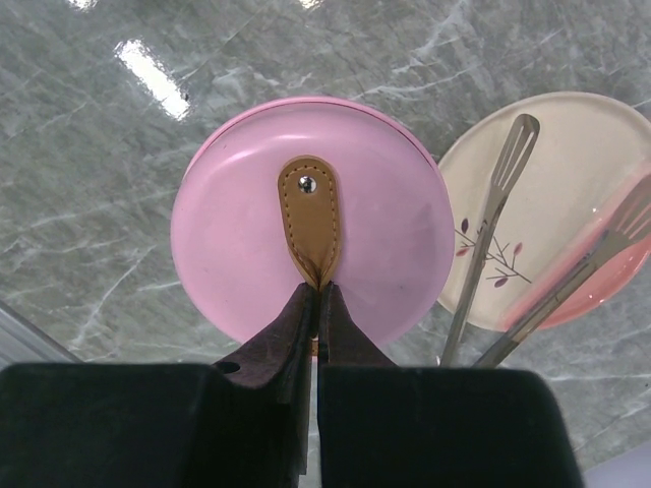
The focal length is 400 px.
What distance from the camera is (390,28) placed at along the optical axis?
27.7cm

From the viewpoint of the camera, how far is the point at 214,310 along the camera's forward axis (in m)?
0.150

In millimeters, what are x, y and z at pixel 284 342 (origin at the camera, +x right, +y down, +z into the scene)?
(-11, 22, 90)

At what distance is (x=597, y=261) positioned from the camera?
1.064 feet

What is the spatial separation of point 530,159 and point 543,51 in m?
0.077

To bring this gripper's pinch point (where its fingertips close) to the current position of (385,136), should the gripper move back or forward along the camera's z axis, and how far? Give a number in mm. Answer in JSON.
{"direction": "back", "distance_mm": 25}

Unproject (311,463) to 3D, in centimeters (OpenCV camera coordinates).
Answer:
(-0.4, 3.9, 6.9)

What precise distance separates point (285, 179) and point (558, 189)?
279 millimetres

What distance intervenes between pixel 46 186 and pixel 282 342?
31.9 centimetres

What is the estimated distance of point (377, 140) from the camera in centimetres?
12.3

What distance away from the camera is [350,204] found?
12.9cm

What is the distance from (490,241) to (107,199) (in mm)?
317

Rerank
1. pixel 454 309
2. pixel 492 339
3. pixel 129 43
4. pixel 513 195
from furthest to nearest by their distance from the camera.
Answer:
pixel 492 339, pixel 454 309, pixel 513 195, pixel 129 43

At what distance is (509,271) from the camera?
0.350 metres

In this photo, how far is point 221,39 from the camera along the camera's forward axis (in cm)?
27.6

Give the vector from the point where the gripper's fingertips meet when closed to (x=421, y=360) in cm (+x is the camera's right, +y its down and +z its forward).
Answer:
(9.3, 10.0, 24.9)

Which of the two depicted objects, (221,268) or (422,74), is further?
(422,74)

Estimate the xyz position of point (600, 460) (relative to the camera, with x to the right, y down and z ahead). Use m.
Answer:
(0.317, 0.259, 0.469)

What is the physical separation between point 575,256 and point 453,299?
11.1cm

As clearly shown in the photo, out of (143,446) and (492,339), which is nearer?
(143,446)

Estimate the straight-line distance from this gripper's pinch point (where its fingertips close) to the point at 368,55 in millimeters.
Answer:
204

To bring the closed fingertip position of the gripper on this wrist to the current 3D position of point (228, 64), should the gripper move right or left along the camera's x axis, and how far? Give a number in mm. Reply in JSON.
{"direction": "left", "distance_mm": 69}

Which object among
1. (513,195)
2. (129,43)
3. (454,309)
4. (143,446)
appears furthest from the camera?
(454,309)

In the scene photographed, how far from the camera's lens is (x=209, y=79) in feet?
0.939

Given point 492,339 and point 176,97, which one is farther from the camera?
point 492,339

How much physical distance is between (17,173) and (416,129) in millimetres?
312

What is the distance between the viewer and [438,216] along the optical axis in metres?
0.135
